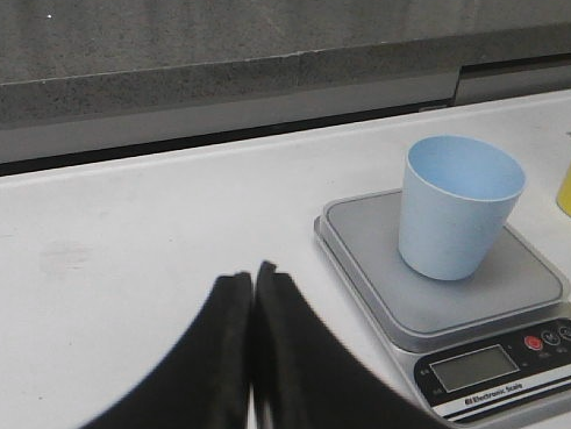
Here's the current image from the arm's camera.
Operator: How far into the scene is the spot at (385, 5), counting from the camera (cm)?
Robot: 70.1 centimeters.
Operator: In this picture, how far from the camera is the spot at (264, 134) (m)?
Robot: 0.635 meters.
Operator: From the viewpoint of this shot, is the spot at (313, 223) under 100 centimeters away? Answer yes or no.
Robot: Yes.
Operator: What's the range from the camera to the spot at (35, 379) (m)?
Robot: 0.371 meters.
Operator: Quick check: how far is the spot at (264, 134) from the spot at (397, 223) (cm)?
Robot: 22.6 centimeters.
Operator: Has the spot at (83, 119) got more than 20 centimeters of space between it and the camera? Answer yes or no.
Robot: Yes.
